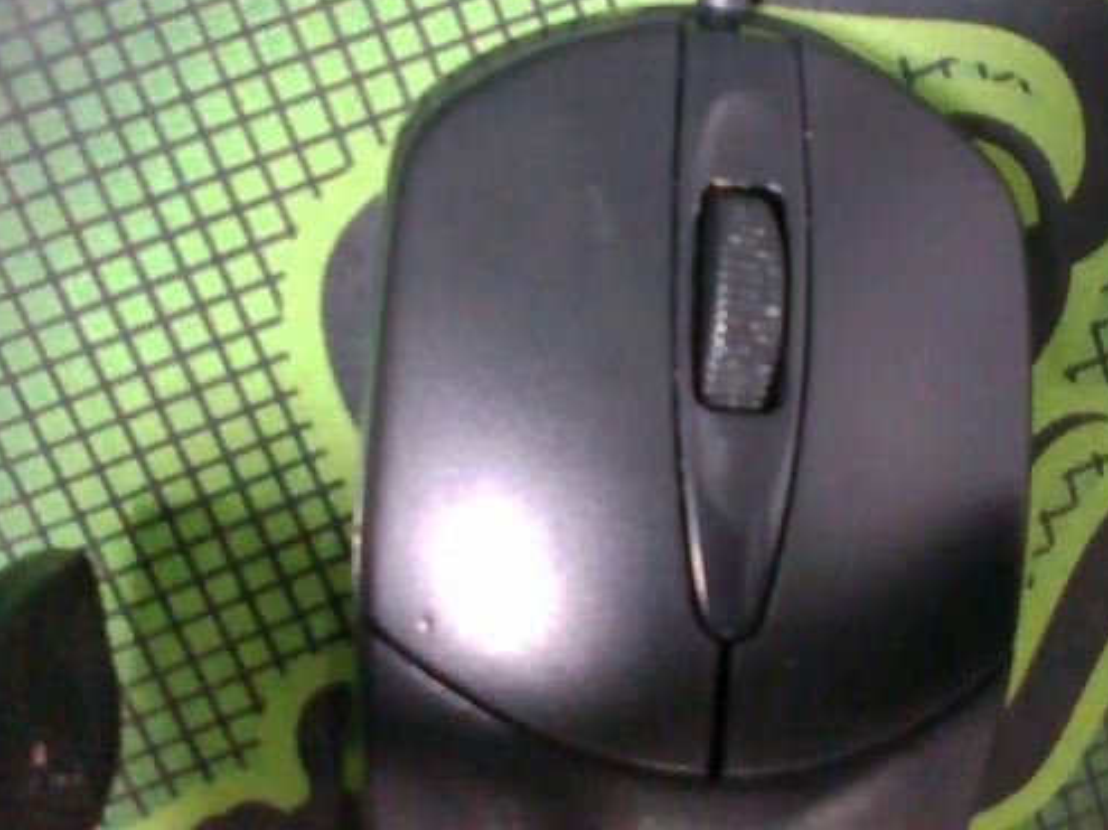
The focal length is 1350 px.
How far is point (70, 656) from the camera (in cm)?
10.8
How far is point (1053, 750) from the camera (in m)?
0.145
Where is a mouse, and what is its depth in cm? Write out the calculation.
Location: (695, 484)
Edges: (361, 418), (1028, 418)
Size in the image = 1028 - 361 = 667 px
Real size ≈ 5.4 cm
Depth = focal length · real size / size in the image = 1350 · 5.4 / 667 = 10.9 cm
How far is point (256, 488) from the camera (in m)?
0.128
